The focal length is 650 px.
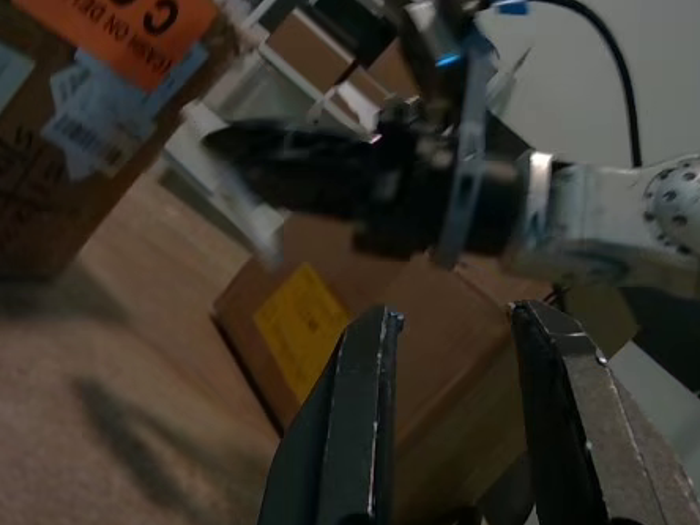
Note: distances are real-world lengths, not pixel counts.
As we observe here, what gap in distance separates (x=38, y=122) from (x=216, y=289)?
324 mm

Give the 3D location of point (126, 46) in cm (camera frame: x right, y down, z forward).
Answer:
(-10.4, -10.1, 29.7)

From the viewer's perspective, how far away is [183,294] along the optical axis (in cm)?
52.0

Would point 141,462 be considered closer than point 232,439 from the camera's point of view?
Yes

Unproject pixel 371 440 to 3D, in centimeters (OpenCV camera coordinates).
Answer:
(0.2, 2.0, 7.2)

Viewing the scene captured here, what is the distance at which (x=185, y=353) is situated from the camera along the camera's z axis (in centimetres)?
42.5

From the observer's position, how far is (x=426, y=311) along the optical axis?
1.322 feet

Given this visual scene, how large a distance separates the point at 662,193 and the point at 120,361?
0.286m

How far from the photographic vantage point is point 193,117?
30.0cm

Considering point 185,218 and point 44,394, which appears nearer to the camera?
point 44,394

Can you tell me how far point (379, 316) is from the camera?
3.93 inches

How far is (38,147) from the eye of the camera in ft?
0.966

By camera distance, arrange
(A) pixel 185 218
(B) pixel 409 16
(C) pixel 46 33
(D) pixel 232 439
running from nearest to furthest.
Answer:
(C) pixel 46 33 → (B) pixel 409 16 → (D) pixel 232 439 → (A) pixel 185 218

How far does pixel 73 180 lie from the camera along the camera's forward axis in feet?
1.078

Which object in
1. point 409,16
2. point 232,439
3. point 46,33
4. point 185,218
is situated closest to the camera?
point 46,33

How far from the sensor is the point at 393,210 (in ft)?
0.930

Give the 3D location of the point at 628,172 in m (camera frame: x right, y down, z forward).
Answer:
(0.128, -0.042, 0.282)

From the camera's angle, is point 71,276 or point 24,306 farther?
point 71,276

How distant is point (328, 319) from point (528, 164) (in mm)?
204

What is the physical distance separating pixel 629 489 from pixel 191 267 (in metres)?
0.559

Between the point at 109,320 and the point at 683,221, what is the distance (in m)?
0.314

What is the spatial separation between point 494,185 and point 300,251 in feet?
0.780

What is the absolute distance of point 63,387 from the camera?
0.297m
